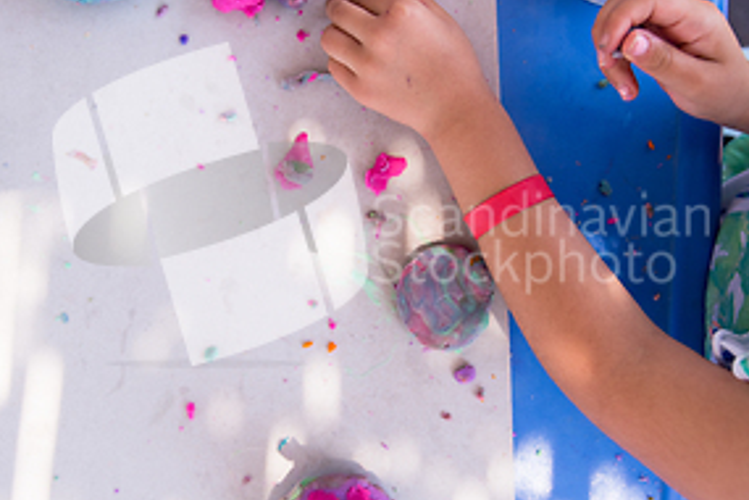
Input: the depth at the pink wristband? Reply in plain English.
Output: 46.4 cm.
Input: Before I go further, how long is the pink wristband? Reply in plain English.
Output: around 4.5 cm
